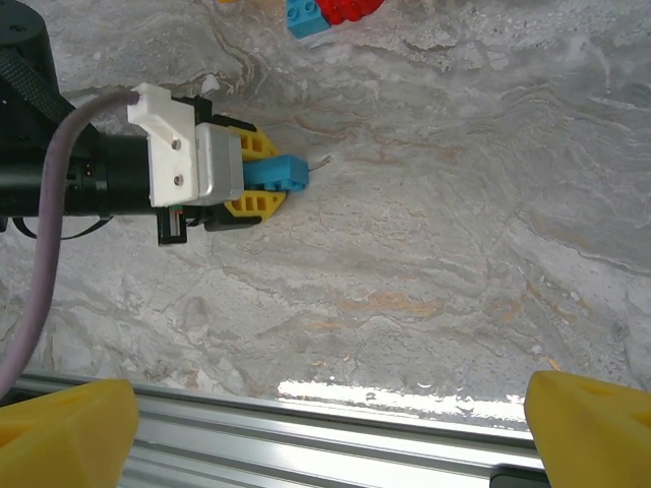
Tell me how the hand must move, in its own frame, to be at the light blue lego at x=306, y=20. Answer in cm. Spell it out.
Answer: Two centimetres to the left, ten centimetres up and twenty-nine centimetres forward.
